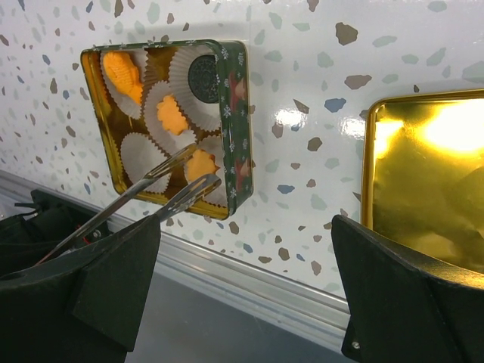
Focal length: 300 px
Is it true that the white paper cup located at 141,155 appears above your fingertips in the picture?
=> yes
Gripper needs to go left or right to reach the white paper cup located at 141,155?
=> left
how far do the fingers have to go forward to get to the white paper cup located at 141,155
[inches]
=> 7.0
